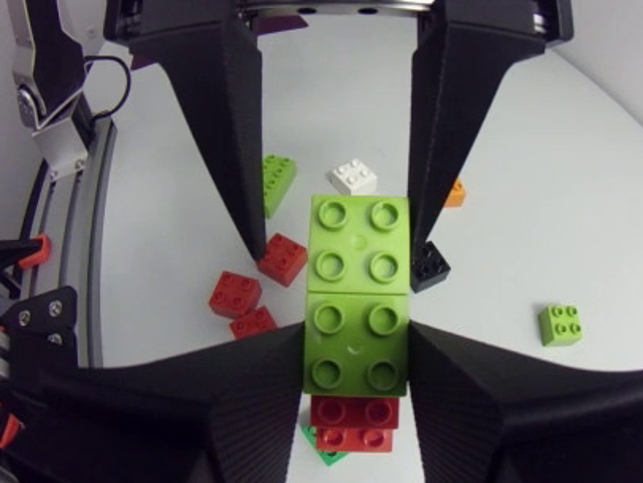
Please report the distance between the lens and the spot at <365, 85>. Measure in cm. 47.2 centimetres
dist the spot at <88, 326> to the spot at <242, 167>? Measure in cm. 24.3 centimetres
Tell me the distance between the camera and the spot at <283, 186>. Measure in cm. 34.3 centimetres
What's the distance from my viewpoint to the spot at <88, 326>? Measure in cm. 24.9 centimetres
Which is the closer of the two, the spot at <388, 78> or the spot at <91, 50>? the spot at <388, 78>
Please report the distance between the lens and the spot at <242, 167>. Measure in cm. 10.3 centimetres
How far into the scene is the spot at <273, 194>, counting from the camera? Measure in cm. 32.9 centimetres
